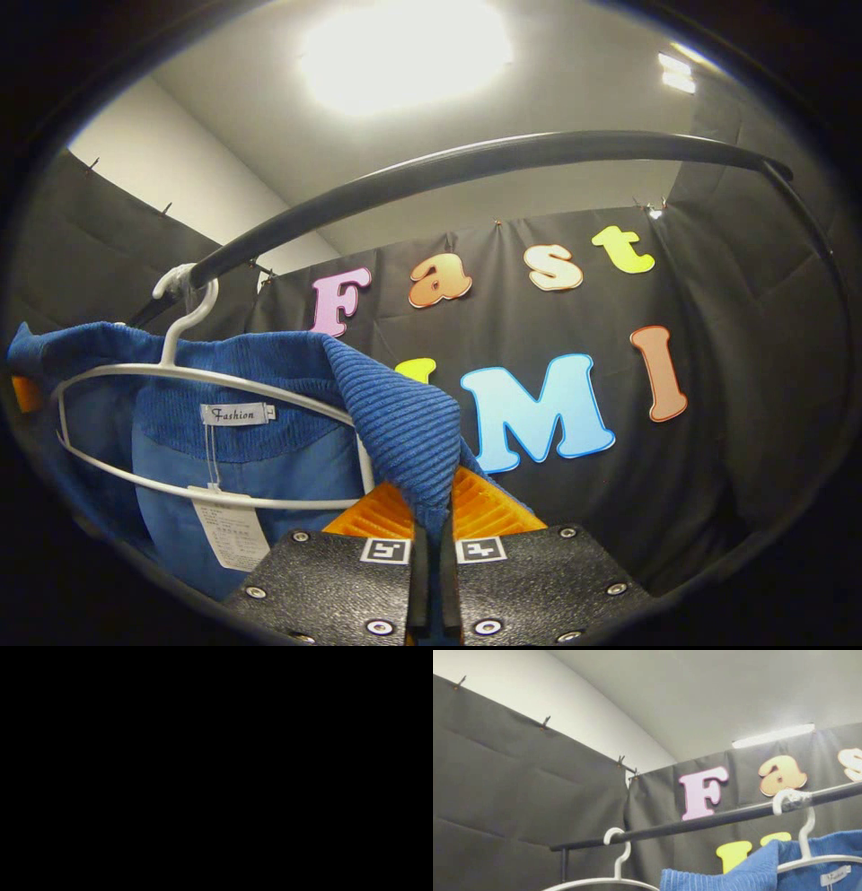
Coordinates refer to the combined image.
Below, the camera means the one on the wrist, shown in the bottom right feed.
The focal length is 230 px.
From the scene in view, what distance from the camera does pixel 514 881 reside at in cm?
72.1

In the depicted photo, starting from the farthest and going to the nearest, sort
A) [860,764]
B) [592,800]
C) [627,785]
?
1. [627,785]
2. [592,800]
3. [860,764]

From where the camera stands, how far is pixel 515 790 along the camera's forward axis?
0.928 metres

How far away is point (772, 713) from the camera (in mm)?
2248

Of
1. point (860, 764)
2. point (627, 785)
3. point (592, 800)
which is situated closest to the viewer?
point (860, 764)

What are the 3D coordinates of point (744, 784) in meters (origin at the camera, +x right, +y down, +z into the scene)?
(0.504, 0.074, 1.121)

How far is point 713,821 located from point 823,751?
1.118 m

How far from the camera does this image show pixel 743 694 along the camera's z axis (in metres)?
2.110

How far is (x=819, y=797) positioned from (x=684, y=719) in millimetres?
2427

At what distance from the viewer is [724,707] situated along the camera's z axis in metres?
2.310

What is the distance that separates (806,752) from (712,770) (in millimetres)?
554

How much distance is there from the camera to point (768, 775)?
108.0 centimetres

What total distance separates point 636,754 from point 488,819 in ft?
5.360

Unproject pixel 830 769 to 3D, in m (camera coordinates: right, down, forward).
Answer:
(0.911, -0.045, 0.892)

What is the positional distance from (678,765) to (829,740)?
0.954 meters

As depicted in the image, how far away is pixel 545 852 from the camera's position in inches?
35.95

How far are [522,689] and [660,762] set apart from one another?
5.714 ft

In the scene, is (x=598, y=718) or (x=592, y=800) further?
(x=598, y=718)

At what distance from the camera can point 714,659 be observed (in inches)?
71.70

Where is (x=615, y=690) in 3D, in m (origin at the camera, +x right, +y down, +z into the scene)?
(-0.349, -0.942, 2.233)

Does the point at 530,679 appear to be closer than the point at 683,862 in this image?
No

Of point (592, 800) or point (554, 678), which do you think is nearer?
point (592, 800)

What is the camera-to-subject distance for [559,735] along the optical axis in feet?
4.328
